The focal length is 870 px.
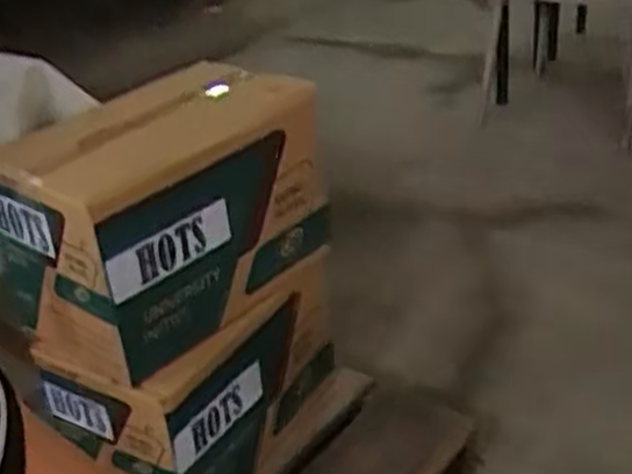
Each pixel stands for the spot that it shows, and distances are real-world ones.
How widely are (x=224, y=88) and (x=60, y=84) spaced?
25.9 centimetres

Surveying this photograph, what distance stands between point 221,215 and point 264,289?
215 mm

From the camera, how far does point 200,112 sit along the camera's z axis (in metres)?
1.386

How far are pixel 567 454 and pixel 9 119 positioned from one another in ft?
3.745

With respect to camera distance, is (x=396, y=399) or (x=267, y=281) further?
(x=396, y=399)

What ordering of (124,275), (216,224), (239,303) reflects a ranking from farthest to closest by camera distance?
(239,303), (216,224), (124,275)

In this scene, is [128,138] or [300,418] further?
[300,418]

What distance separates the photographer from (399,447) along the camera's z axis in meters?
1.537

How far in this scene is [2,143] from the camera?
1.330 meters

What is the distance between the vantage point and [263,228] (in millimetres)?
1442

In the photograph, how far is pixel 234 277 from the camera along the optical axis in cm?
140.8

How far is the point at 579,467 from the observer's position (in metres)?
1.595

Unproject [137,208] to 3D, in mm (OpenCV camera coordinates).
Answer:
(-271, -43, 1326)

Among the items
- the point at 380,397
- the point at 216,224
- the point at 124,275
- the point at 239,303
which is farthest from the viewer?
the point at 380,397

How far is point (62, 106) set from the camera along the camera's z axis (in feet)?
4.417

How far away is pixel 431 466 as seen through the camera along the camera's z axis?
1.517 meters

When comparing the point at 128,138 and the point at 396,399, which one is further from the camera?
the point at 396,399

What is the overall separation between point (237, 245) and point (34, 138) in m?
0.348

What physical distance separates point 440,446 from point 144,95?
791 mm

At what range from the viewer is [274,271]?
58.24 inches

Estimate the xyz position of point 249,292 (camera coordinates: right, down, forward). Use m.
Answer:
(-0.111, 0.092, 1.454)

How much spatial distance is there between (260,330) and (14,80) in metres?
0.566

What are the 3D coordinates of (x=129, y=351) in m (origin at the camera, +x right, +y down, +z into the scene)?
(-0.262, 0.161, 1.229)
